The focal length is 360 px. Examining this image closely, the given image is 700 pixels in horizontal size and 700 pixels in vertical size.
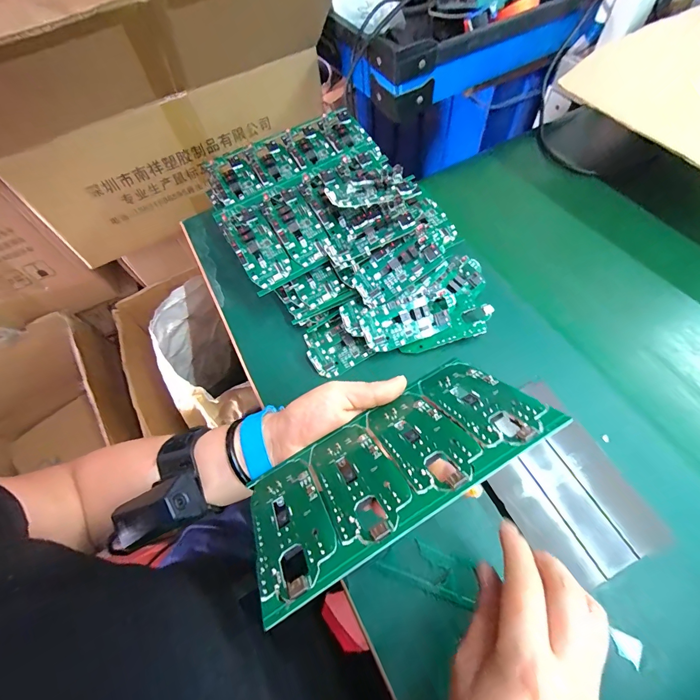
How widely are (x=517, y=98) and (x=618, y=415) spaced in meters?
0.623

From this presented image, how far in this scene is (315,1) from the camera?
44.1 centimetres

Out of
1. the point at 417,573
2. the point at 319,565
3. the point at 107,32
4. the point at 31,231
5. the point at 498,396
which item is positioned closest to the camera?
the point at 319,565

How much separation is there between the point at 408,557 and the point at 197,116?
62.5 centimetres

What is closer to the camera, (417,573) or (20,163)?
(417,573)

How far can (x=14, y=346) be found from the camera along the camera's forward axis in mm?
707

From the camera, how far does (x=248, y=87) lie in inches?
20.79

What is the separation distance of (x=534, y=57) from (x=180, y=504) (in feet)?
2.590

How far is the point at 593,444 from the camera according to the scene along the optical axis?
1.096ft

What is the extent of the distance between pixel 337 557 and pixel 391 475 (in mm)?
53

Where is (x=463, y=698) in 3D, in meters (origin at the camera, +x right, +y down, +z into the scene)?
(0.059, 0.180, 0.184)

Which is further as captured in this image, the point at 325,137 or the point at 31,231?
the point at 31,231

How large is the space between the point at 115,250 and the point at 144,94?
26.1 centimetres

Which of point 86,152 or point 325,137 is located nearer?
point 325,137

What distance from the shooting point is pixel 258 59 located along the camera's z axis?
19.79 inches

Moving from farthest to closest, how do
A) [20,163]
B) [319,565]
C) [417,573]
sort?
[20,163]
[417,573]
[319,565]

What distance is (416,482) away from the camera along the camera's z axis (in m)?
0.203

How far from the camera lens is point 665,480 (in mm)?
317

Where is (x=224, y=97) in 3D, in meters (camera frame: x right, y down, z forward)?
(-0.183, -0.368, 0.522)

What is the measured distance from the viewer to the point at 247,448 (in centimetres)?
28.1

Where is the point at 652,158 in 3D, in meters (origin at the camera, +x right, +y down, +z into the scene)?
(0.409, -0.259, 0.483)

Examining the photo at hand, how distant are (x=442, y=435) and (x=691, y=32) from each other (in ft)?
1.999

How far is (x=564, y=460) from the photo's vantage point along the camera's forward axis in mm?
303
